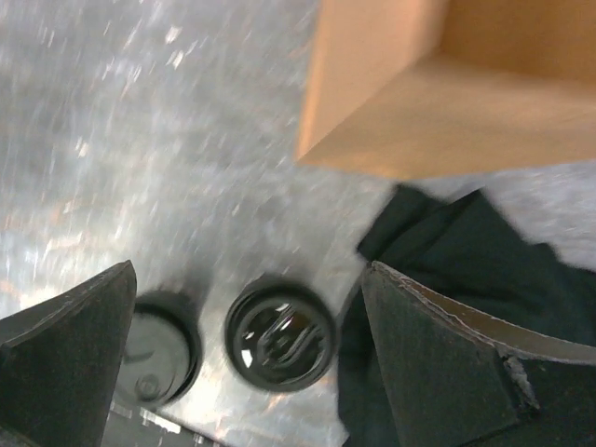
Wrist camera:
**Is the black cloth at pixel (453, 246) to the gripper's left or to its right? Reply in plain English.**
Right, I think.

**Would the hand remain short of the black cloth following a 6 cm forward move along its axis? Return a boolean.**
True

